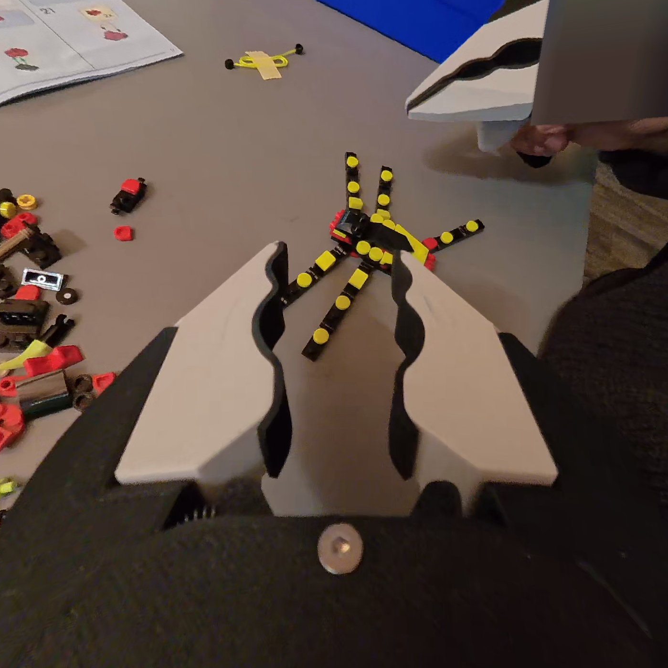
Comparing the grey table at (196, 145) and the surface at (566, 634), the smaller distance from the camera belongs to the surface at (566, 634).
The camera sees the open instruction booklet at (13, 41) at a depth of 23 centimetres.
From where the picture was taken, the surface at (294, 153) is about 26 centimetres away.
Measured in 3D, the distance from the open instruction booklet at (13, 41) to the surface at (262, 363) is 30 centimetres.
Looking at the surface at (369, 382) and the surface at (262, 363), the camera sits closer to the surface at (262, 363).
